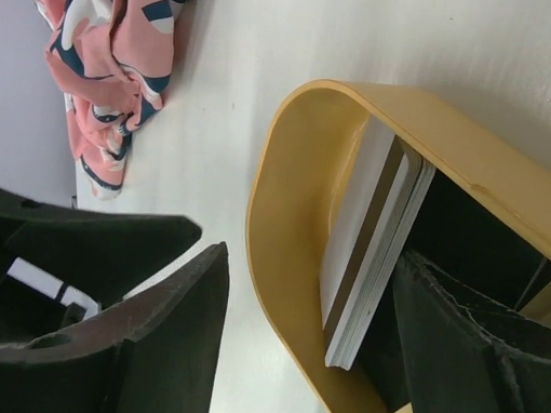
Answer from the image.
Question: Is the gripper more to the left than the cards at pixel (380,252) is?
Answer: yes

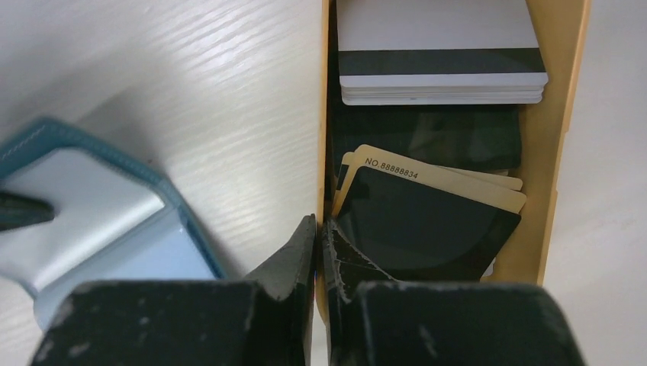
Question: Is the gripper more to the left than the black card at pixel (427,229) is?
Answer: yes

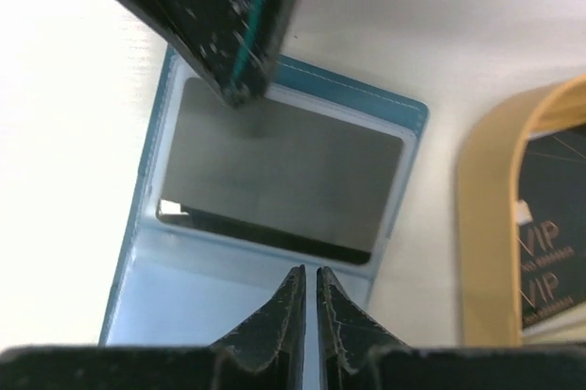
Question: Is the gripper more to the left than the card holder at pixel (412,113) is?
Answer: yes

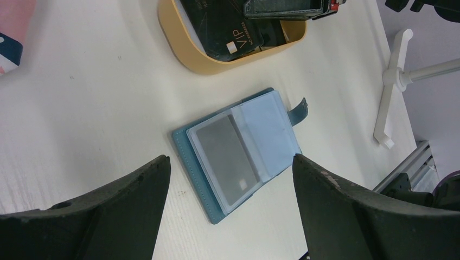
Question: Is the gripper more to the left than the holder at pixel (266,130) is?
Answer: yes

